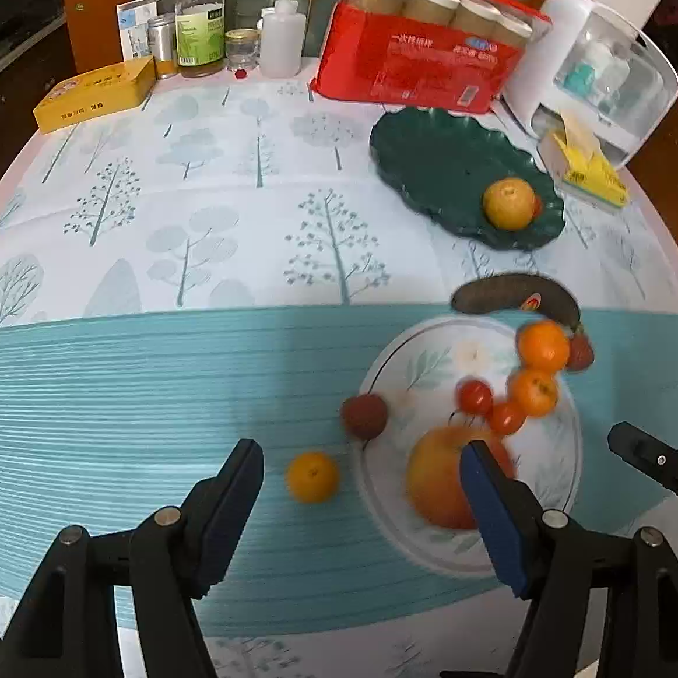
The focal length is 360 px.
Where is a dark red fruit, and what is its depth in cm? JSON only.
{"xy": [364, 416], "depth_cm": 21.4}
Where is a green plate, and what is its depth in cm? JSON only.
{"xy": [435, 158], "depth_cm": 36.4}
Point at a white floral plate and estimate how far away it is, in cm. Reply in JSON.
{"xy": [564, 444], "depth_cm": 26.3}
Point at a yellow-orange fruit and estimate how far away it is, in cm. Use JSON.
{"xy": [509, 203], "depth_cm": 30.2}
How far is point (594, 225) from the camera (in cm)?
40.5
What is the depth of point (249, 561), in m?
0.19
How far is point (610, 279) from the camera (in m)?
0.36
